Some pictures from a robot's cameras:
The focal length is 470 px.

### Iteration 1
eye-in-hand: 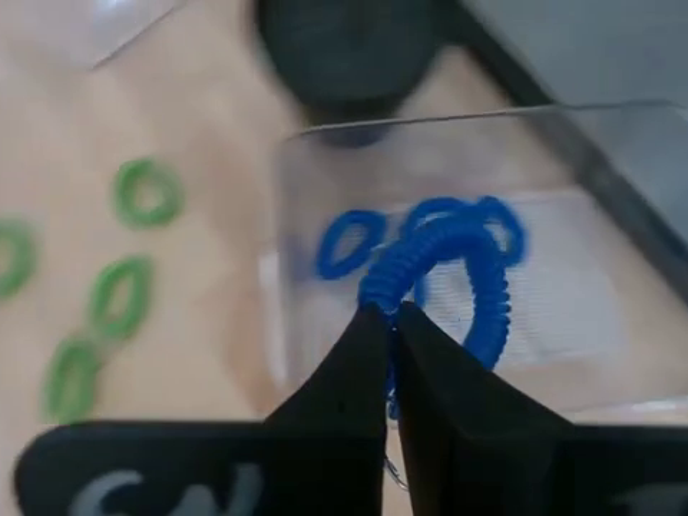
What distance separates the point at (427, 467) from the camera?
Maybe 7.3 cm.

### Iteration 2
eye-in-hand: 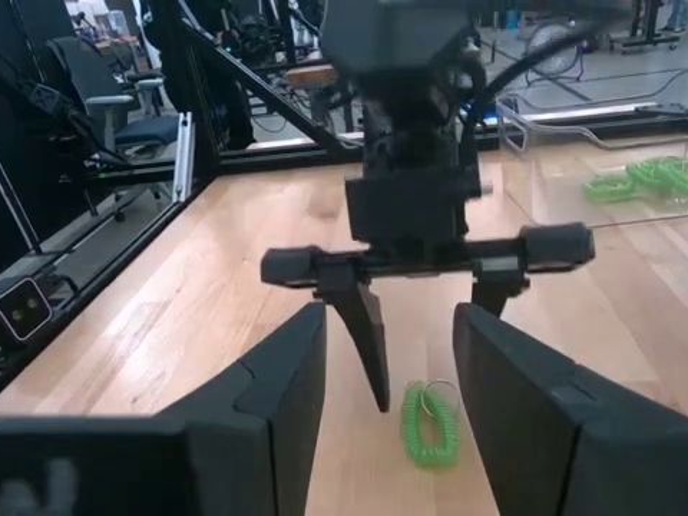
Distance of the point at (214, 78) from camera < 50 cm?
Nope.
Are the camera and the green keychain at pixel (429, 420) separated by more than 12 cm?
Yep.
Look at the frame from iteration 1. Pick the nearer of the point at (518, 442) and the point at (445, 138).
Should be the point at (518, 442).
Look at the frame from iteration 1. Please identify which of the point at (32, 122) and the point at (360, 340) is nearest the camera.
The closer one is the point at (360, 340).
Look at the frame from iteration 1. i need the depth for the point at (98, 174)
The camera is 35.6 cm from the point at (98, 174).
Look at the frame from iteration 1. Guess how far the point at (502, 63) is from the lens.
That's 35.3 cm.
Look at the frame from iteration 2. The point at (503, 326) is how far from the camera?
Its depth is about 9.0 cm.
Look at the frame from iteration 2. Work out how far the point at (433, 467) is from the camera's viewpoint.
The camera is 25.3 cm from the point at (433, 467).
